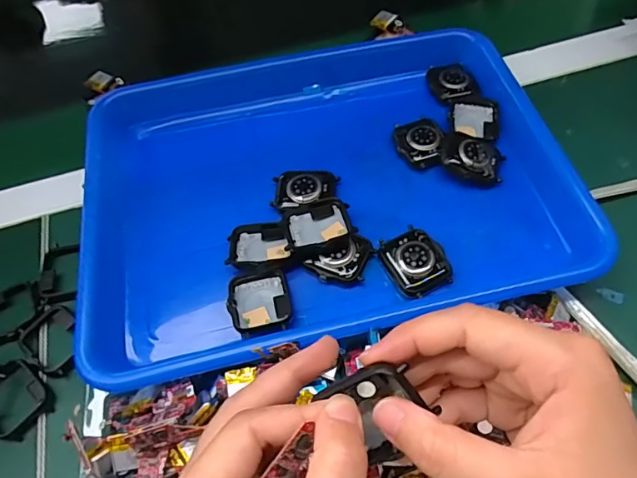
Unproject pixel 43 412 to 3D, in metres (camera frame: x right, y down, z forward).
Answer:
(-0.168, 0.106, 0.304)

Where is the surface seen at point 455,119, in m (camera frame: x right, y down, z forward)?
(0.107, -0.093, 0.378)

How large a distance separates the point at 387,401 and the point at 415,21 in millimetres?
2167

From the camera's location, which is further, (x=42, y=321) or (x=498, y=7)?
(x=498, y=7)

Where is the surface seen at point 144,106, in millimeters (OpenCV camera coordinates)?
(-137, -105, 389)

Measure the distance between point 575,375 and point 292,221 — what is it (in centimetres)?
20.3

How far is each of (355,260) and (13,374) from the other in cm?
23.5

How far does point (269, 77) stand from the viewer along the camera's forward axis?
0.41 metres

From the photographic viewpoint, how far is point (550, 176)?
1.072ft

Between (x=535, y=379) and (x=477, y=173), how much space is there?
7.86 inches

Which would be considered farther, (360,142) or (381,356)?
(360,142)

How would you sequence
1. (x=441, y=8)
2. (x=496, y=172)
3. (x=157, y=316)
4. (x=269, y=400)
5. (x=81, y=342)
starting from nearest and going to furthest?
(x=269, y=400) → (x=81, y=342) → (x=157, y=316) → (x=496, y=172) → (x=441, y=8)

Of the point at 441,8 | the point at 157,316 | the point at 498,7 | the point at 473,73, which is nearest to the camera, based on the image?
the point at 157,316

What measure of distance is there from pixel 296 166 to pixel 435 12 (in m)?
1.97

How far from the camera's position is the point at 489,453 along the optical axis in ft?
0.54

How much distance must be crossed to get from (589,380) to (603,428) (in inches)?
0.61

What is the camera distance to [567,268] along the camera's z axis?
0.954 feet

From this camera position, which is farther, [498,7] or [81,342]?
[498,7]

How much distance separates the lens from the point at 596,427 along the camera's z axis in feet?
0.52

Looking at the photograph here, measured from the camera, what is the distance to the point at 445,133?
0.36 meters

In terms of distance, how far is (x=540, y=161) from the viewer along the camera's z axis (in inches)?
13.20

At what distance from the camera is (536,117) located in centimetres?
34.9

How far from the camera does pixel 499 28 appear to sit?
5.742 ft
